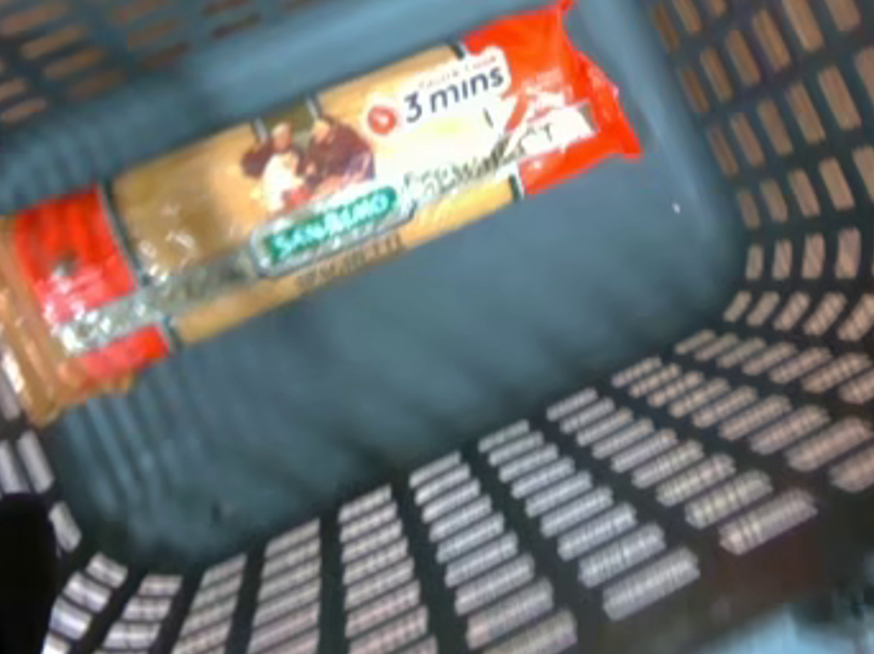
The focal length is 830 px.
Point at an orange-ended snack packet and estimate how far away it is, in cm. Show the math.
Pixel: (134, 266)
Opposite edges: (261, 117), (331, 279)
Size in pixels = sqrt((331 - 261)^2 + (279 - 117)^2) = 176 px
True size: about 8.3 cm
Distance from the camera = focal length * true size / size in pixels = 830 * 8.3 / 176 = 39.1 cm
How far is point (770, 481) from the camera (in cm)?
24.5
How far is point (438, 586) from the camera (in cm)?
26.9
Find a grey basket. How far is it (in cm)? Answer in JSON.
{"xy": [571, 445], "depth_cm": 34.9}
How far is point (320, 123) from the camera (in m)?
0.39
